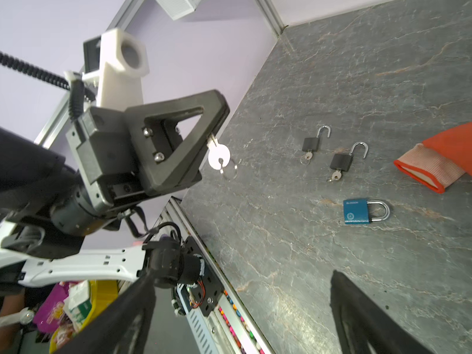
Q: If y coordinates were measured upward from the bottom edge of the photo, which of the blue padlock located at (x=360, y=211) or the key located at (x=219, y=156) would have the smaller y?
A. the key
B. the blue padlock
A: B
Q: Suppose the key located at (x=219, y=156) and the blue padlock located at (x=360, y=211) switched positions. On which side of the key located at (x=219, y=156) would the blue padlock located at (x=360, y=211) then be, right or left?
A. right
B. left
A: B
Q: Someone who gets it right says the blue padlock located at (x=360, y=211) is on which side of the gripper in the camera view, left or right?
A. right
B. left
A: A
